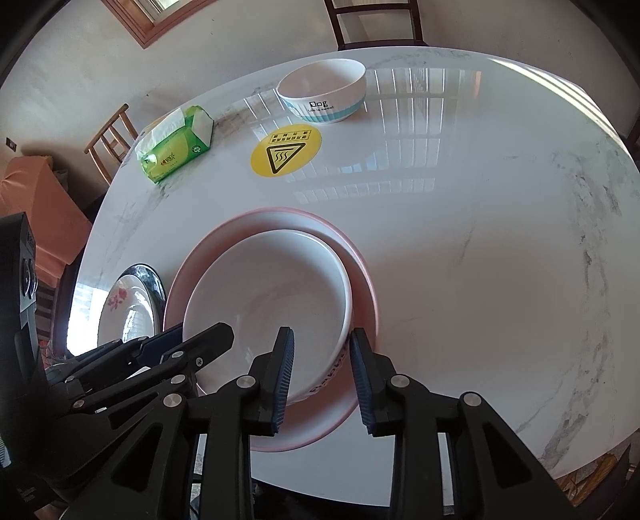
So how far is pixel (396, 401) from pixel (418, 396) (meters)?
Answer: Best guess: 0.007 meters.
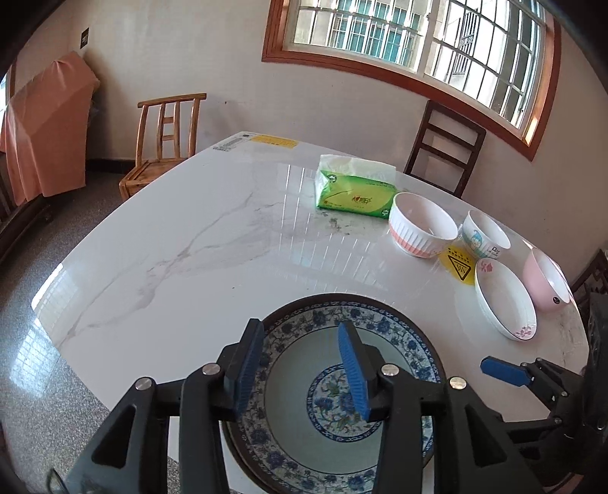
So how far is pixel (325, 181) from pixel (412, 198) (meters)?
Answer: Best guess: 0.146 meters.
